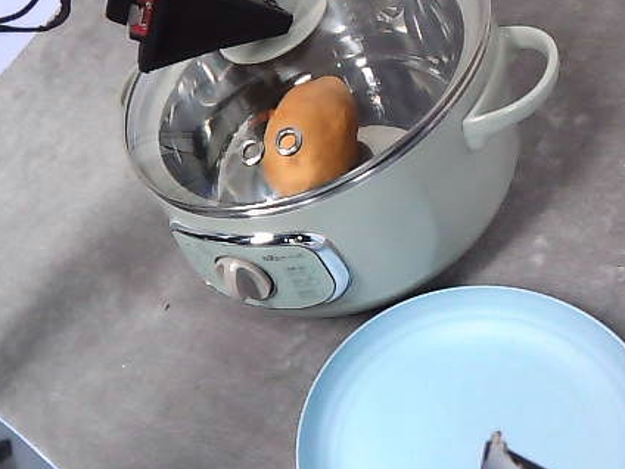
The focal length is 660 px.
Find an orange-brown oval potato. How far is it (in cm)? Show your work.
Pixel: (308, 131)
Edges: (265, 148), (356, 121)
Span in the image = sqrt((356 - 265)^2 + (148 - 121)^2) = 95 px
Physical span: about 6.4 cm
Distance = focal length * physical span / span in the image = 660 * 6.4 / 95 = 44.5 cm
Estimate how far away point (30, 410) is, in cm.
55.4
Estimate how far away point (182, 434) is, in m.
0.48
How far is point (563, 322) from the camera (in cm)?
39.1
